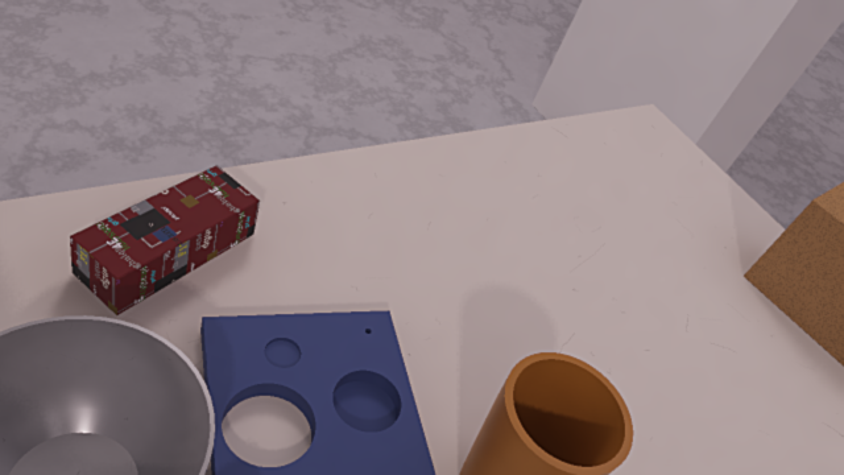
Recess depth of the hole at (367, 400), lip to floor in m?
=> 0.013
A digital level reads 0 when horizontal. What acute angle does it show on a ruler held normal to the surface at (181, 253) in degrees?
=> 0
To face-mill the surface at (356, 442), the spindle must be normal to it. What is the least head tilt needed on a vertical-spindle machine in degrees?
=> 0
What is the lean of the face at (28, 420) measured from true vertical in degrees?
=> 42
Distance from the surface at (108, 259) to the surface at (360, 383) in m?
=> 0.172
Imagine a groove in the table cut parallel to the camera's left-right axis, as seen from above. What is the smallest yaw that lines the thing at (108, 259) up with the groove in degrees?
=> 53
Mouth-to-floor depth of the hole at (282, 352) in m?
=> 0.003
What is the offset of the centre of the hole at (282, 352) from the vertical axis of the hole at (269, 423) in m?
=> 0.050
